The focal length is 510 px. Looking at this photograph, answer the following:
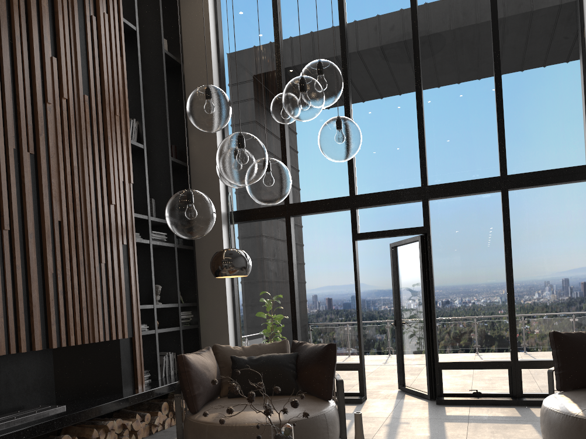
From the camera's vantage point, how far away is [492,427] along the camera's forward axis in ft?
14.7

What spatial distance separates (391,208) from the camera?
6282 mm

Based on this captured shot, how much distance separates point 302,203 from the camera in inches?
259

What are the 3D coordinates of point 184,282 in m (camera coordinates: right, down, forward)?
(-1.45, 0.84, 6.80)

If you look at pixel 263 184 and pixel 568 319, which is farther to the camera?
pixel 568 319

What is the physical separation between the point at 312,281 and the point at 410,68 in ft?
9.18

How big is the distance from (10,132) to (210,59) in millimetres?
3446

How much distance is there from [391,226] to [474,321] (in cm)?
149

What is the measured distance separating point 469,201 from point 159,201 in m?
3.75

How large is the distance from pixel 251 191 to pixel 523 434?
3.36 metres

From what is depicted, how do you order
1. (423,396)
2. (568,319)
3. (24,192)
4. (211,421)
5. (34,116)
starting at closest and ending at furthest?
(211,421) < (24,192) < (34,116) < (568,319) < (423,396)

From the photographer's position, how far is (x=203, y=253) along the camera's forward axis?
680 cm

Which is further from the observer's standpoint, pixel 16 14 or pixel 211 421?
pixel 16 14

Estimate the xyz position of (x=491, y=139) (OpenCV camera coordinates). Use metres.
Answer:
(2.24, -0.88, 5.99)

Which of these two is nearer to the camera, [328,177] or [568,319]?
[568,319]

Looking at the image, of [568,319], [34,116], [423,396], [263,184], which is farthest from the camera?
[423,396]

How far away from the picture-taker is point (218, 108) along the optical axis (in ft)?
9.03

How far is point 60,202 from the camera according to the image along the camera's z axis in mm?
4533

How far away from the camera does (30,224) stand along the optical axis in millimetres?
4159

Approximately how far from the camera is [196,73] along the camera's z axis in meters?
7.15

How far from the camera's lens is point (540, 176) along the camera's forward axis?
5.66 metres

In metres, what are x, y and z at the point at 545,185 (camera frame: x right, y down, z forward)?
(2.73, -0.36, 5.67)

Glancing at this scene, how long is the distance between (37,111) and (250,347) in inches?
110
